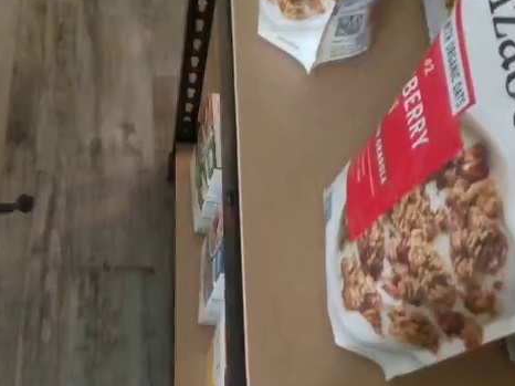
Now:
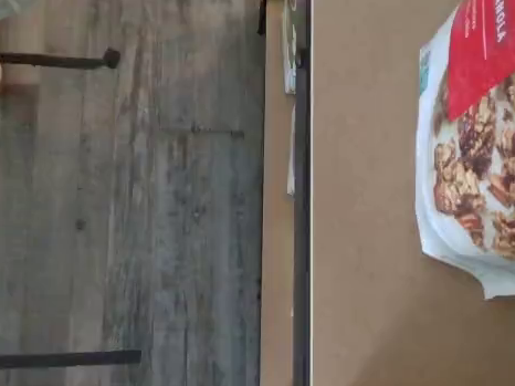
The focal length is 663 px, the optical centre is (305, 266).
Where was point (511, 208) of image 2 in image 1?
[399, 301]
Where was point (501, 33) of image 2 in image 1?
[383, 178]
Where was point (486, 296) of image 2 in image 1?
[387, 378]
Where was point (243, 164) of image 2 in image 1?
[154, 298]
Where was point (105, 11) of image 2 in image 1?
[20, 161]
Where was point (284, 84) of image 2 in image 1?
[193, 225]
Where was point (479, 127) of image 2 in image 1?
[372, 243]
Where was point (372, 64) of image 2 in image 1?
[288, 202]
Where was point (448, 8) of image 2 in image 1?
[343, 161]
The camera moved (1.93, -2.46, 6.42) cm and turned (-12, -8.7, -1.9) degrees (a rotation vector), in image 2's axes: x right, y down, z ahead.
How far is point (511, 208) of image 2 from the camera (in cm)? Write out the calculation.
In image 1: (399, 301)
Lens distortion: small
Without the rotation = (399, 301) rotated by (12, 8.7, 1.9) degrees = (508, 165)
Shift in y = 165 - 208 = -43 px
Pixels from centre = 165 - 266 = -101 px
Depth = (focal length * move down - pixels from centre * move ahead) / shift = (663 * (-2.46) - (-101) * 6.42) / (-43) = (-1630.98 - (-648.42)) / (-43) = -982.56 / (-43) = 22.9 cm
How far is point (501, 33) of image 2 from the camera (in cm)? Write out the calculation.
In image 1: (383, 178)
Lens distortion: small
Without the rotation = (383, 178) rotated by (12, 8.7, 1.9) degrees = (501, 30)
Shift in y = 30 - 33 = -3 px, too small to triangulate
Depth by eye ≈ 22.3 cm
